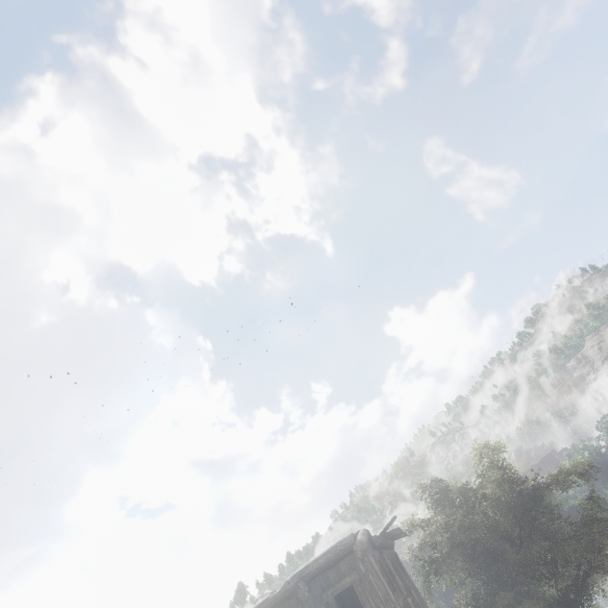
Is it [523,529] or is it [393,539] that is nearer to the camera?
[393,539]

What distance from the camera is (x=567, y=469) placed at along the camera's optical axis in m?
19.8

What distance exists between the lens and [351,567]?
32.9 feet

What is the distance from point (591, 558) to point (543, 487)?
3.84 metres

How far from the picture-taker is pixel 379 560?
1111 cm

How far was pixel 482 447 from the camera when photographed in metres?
21.0

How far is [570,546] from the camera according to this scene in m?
16.9

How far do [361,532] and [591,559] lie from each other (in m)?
14.4

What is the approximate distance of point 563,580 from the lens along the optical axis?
16693 millimetres

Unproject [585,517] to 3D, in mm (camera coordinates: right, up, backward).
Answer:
(15957, -12106, -17323)

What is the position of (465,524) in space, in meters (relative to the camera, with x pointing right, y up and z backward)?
(9.97, -13.66, -18.88)

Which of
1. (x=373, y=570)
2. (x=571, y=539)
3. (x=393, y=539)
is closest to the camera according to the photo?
(x=373, y=570)

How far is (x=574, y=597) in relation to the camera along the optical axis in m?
17.0

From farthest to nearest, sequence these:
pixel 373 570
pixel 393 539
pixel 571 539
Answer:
1. pixel 571 539
2. pixel 393 539
3. pixel 373 570

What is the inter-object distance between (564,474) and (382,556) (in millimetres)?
14364

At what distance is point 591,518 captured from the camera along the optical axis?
17.2 m

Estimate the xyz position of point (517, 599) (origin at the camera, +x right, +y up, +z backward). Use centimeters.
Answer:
(1190, -1651, -1704)

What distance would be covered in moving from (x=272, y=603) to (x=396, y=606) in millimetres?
3994

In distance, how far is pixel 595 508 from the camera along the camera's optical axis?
17.5 meters

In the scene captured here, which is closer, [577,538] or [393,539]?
[393,539]

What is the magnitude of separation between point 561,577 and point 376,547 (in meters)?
13.4

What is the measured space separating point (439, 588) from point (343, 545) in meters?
51.8
